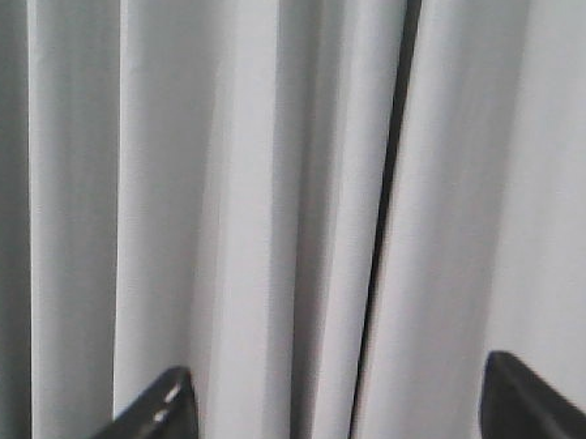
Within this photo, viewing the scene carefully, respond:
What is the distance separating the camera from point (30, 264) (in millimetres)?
701

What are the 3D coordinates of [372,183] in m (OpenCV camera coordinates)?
(0.073, -0.033, 0.584)

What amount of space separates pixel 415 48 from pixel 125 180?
291 millimetres

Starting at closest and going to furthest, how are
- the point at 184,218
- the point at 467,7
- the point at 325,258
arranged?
the point at 467,7 → the point at 325,258 → the point at 184,218

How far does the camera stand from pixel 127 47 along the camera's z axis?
0.595 meters

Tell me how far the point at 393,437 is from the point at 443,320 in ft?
0.404

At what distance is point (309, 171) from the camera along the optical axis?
2.085 ft

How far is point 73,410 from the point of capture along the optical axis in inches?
27.61

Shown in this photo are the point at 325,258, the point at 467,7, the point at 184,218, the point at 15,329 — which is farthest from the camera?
the point at 15,329

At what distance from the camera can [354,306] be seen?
0.602 meters

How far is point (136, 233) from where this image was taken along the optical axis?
0.630 metres

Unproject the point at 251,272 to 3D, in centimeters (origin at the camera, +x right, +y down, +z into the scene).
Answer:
(-4.0, 5.0, 61.4)

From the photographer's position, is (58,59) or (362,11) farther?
(58,59)

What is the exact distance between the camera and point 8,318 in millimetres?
702

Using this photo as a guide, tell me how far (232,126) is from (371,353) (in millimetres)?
253

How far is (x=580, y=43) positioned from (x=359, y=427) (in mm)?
415

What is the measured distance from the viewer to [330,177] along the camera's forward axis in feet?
2.030

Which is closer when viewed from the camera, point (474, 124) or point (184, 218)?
point (474, 124)

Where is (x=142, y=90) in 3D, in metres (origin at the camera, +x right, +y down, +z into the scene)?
(-0.139, -0.119, 0.611)

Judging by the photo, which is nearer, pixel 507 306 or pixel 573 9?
pixel 573 9

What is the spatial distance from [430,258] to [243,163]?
196 mm

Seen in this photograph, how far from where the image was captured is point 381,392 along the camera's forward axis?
2.006ft

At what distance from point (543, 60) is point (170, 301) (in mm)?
432
